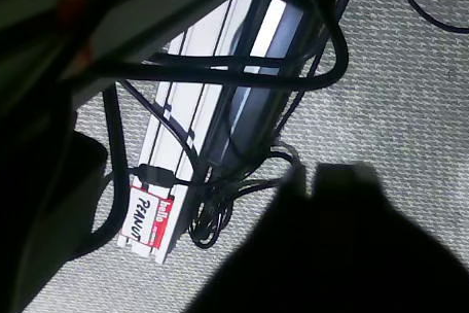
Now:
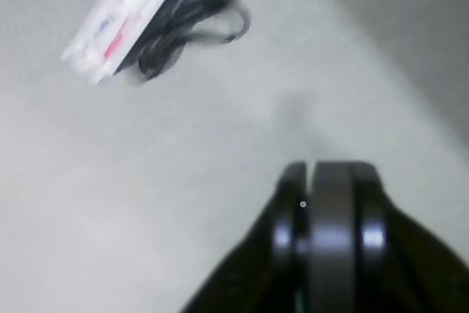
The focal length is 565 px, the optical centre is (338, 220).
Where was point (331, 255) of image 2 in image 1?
moved
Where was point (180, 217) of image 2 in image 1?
out of view
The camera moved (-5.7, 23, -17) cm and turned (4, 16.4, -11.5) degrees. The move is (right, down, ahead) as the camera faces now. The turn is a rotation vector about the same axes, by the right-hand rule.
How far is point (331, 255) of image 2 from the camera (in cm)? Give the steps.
Same point in image 1: it moved, so can't triangulate
Depth by eye ≈ 9.3 cm
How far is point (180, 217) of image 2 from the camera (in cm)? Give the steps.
Same point in image 1: out of view, so can't triangulate
Depth by eye ≈ 26.9 cm
